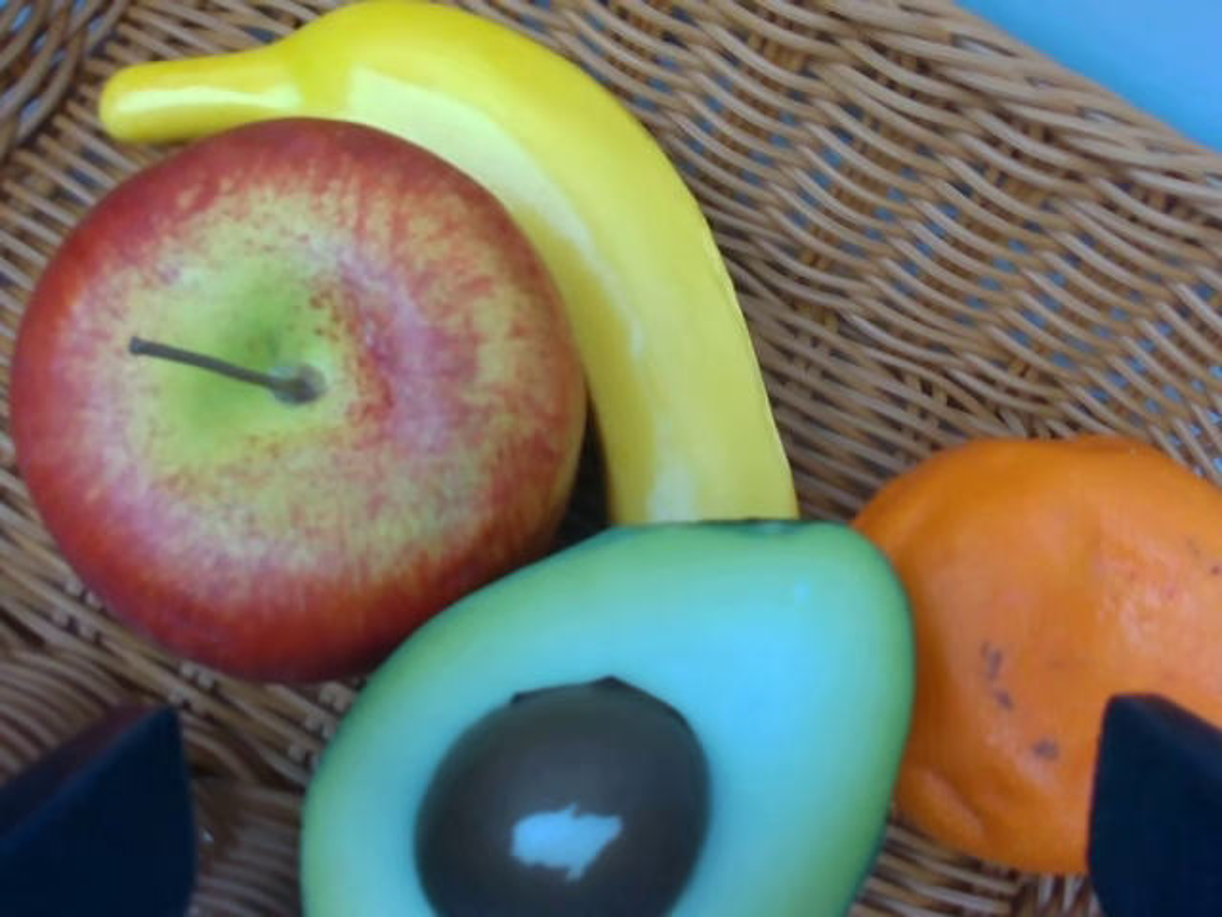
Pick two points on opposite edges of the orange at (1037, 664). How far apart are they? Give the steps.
Real size ≈ 6.5 cm
Edges: (1037, 440), (1037, 872)
Apparent size = 872 − 440 = 432 px
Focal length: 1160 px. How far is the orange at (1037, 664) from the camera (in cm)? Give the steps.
Depth = focal length × real size / apparent size = 1160 × 6.5 / 432 = 17.5 cm
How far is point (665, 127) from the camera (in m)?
0.22
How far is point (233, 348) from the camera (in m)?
0.14
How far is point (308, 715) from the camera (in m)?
0.21
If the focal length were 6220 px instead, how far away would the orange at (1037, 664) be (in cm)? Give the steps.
Depth = focal length × real size / apparent size = 6220 × 6.5 / 432 = 93.6 cm
